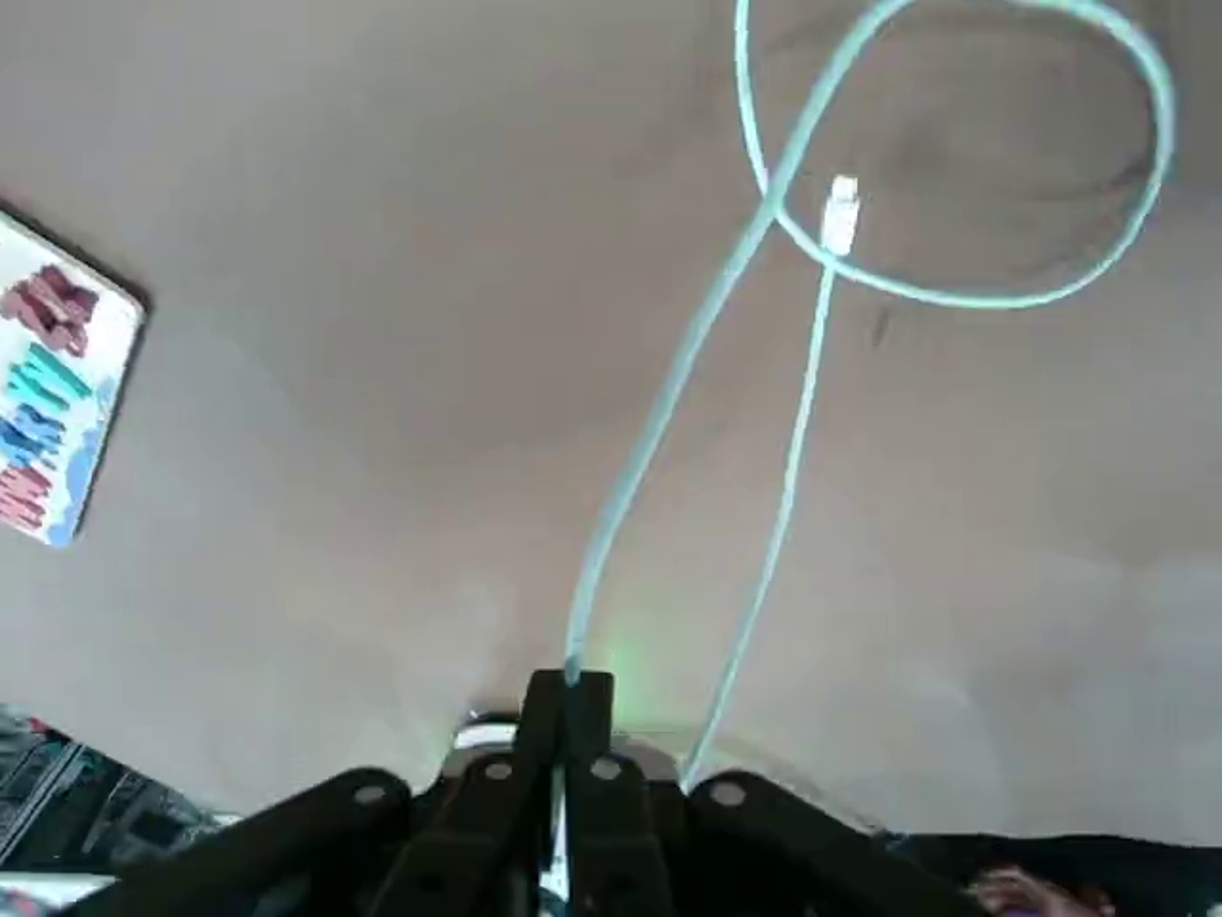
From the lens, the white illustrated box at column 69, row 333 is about 0.373m away.
